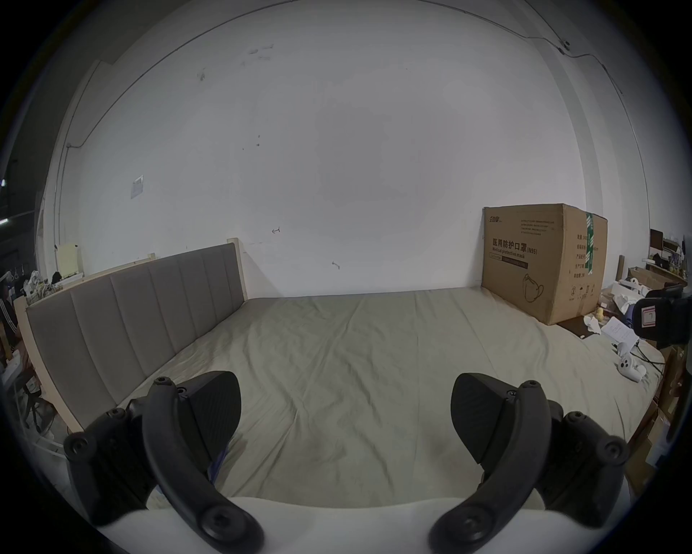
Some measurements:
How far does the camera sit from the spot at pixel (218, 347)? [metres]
0.625 metres
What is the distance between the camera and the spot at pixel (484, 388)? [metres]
0.062 metres
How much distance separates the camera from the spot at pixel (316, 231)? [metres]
1.110 metres
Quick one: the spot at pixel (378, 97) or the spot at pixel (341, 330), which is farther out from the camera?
the spot at pixel (378, 97)
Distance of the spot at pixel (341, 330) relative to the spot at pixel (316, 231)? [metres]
0.599 metres
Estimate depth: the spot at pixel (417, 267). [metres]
1.142 metres
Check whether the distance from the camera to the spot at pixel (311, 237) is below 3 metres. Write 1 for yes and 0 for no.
1
